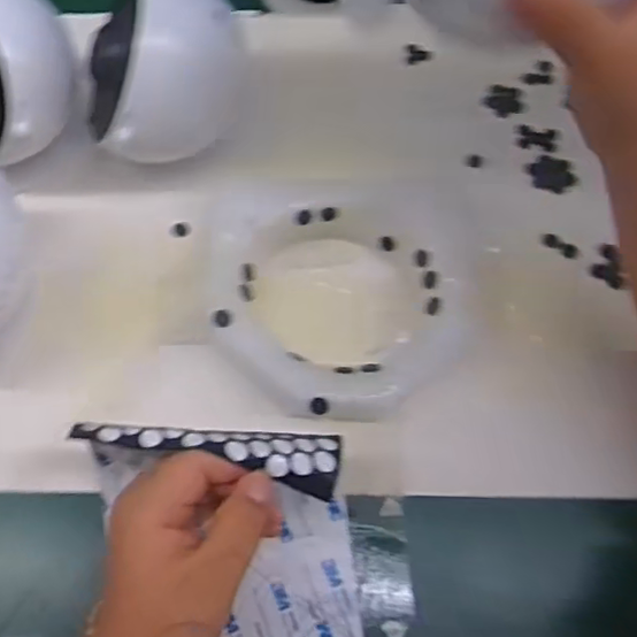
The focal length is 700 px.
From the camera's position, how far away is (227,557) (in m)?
0.297

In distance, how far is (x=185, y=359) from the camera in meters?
0.400

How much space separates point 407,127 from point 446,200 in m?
0.065

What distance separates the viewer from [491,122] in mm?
490

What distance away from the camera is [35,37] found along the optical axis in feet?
1.173

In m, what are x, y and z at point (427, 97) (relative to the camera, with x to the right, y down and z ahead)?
(0.070, -0.153, 0.500)

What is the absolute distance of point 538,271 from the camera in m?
0.447

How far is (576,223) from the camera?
18.38 inches

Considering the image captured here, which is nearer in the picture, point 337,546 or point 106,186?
point 337,546

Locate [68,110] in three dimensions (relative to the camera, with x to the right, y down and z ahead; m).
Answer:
(-0.154, -0.128, 0.402)

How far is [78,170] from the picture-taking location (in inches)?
16.61

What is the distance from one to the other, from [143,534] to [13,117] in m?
0.226

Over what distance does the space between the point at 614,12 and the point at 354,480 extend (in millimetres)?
247

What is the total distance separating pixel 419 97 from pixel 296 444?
0.284 meters

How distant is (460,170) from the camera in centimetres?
47.9

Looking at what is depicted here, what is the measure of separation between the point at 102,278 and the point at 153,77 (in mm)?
126

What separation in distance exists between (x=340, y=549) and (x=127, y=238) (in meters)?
0.216

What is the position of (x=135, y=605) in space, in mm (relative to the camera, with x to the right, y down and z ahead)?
(-79, 120, 291)

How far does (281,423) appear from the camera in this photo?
38.9cm
